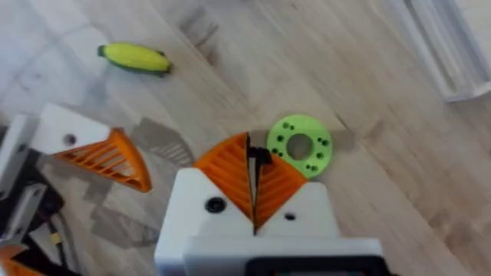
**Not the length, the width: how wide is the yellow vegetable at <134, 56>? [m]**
Around 0.036 m, I'd say.

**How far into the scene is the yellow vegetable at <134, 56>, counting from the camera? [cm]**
Roughly 36.8 cm from the viewpoint.

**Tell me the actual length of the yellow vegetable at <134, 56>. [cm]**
About 9.6 cm, I think.

